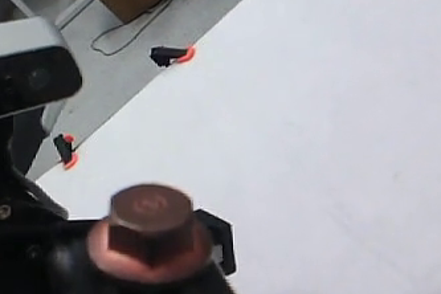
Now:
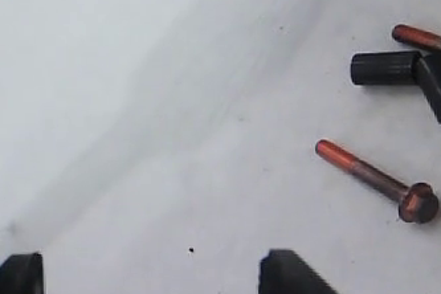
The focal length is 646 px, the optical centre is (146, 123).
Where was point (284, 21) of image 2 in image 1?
out of view
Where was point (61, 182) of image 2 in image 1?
out of view
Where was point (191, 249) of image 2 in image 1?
out of view
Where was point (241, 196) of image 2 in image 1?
out of view
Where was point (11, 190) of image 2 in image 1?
out of view
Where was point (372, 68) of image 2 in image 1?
out of view
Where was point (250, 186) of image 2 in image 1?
out of view
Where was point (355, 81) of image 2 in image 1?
out of view
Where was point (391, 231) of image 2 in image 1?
out of view
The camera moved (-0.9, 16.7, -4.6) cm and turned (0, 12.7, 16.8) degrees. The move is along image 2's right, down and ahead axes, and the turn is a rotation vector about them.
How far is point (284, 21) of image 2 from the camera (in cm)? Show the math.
In image 1: out of view, so can't triangulate
Depth by eye ≈ 42.4 cm
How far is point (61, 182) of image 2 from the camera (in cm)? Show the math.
In image 1: out of view, so can't triangulate
Depth by eye ≈ 49.6 cm
